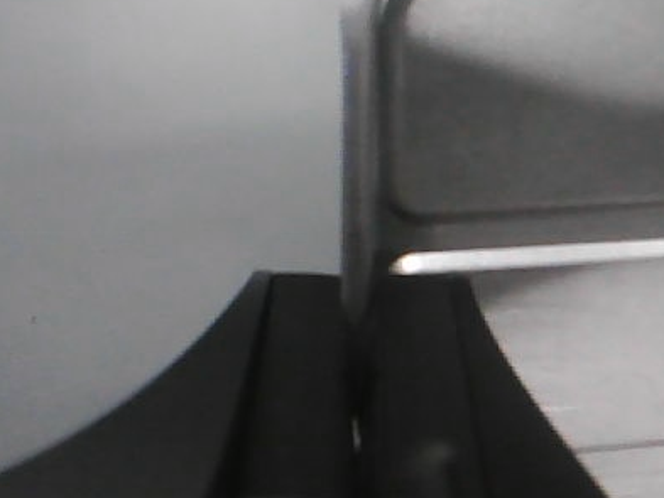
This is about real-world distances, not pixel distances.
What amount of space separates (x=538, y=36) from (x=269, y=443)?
0.087 meters

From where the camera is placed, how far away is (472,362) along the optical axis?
100 millimetres

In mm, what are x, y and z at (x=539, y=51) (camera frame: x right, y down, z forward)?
(36, -34, 140)

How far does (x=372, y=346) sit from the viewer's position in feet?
0.337

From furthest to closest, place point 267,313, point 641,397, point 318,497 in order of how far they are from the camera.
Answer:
point 641,397, point 267,313, point 318,497

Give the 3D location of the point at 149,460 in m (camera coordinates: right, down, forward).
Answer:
(-0.015, 0.018, 0.074)

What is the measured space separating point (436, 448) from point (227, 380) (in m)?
0.023

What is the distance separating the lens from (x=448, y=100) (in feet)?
0.456

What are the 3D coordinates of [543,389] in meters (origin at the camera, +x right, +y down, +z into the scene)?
(0.045, 0.030, 0.182)

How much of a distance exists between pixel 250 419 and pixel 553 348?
0.335 feet

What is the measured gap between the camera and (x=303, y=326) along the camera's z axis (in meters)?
0.109

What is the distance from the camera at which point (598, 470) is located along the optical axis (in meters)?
0.195

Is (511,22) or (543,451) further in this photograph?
(511,22)

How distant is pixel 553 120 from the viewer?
0.144 m

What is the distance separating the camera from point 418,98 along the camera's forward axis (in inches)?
5.44

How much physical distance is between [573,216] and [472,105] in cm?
3.0

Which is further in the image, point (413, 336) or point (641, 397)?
point (641, 397)

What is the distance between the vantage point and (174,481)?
0.070 m

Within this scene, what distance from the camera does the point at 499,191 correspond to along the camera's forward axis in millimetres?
148

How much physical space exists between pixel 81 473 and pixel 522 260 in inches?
4.03

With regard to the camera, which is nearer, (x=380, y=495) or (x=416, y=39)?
(x=380, y=495)

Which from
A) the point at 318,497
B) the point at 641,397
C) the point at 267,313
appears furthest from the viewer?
the point at 641,397

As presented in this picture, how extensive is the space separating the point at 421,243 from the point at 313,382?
0.054 m
